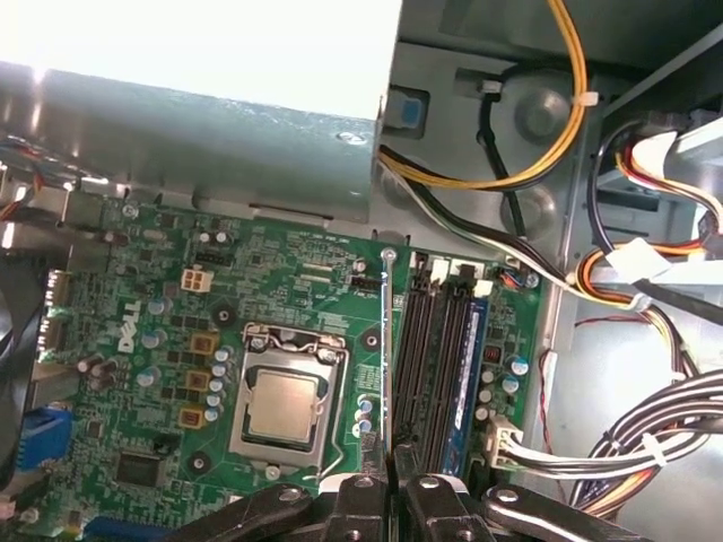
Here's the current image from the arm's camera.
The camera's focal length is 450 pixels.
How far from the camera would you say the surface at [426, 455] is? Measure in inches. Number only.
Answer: 8.6
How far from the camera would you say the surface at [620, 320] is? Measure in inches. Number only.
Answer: 9.3
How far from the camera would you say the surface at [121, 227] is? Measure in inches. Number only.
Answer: 8.9
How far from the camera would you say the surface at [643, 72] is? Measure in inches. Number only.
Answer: 8.9
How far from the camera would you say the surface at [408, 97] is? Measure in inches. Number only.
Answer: 9.3
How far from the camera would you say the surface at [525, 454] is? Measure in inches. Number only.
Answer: 7.5
